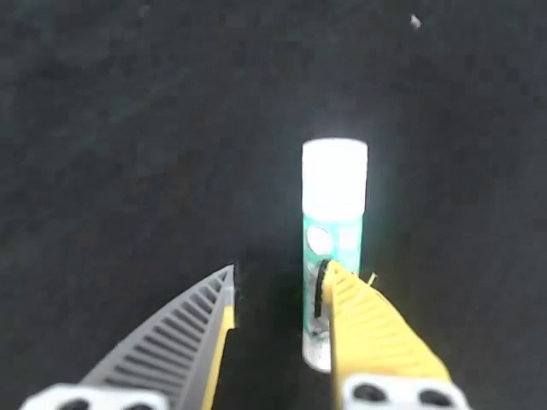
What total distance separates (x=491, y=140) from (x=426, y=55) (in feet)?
0.163

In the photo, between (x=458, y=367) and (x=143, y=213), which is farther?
(x=458, y=367)

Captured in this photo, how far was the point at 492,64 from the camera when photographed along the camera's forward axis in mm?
158

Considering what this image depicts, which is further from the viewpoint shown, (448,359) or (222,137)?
(448,359)

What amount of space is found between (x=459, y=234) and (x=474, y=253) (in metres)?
0.014

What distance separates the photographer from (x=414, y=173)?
16.8 cm

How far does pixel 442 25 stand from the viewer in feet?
0.487

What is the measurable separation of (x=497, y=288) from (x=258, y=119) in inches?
5.90

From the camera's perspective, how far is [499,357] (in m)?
0.216

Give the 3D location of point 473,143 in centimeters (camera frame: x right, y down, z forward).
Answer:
(9.0, -2.5, 16.8)

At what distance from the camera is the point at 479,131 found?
16.7 cm

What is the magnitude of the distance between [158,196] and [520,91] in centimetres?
15.6

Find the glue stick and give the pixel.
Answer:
[333,221]

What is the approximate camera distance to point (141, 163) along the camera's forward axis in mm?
150

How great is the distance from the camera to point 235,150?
0.154 meters

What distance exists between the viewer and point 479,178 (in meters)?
0.174

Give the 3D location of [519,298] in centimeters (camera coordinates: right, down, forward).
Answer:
(13.4, 5.1, 20.3)
